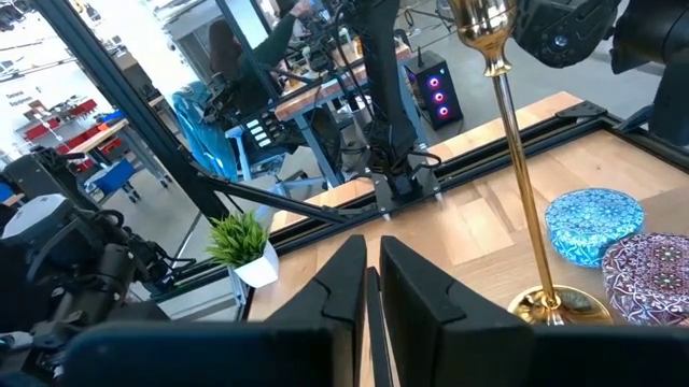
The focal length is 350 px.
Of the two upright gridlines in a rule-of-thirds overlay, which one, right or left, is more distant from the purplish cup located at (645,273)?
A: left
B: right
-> A
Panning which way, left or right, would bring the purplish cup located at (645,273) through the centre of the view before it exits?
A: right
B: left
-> A
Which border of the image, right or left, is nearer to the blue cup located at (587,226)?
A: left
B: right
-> B
